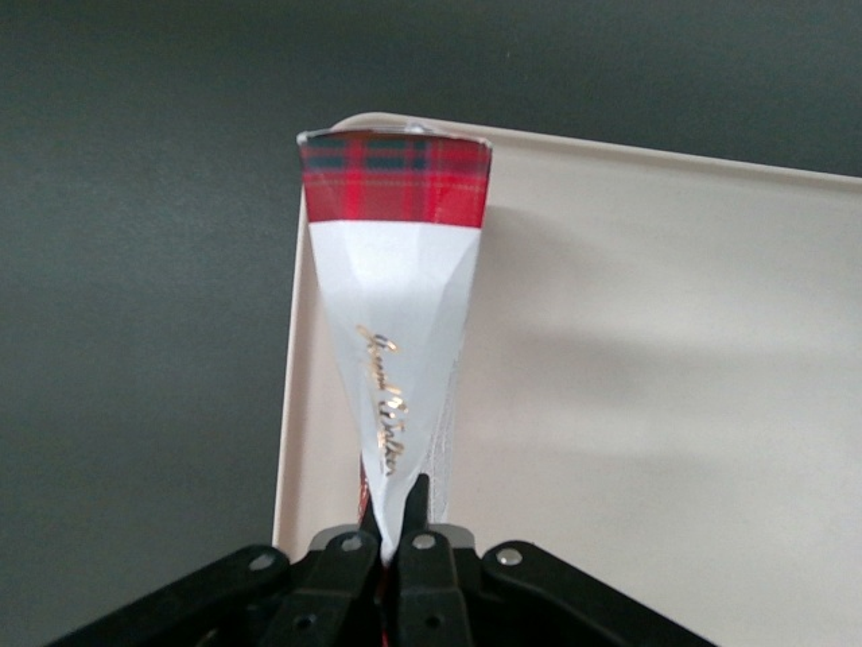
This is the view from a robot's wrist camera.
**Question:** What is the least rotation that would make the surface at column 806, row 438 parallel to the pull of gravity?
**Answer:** 90 degrees.

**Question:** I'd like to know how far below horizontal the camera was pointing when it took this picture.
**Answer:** 84 degrees.

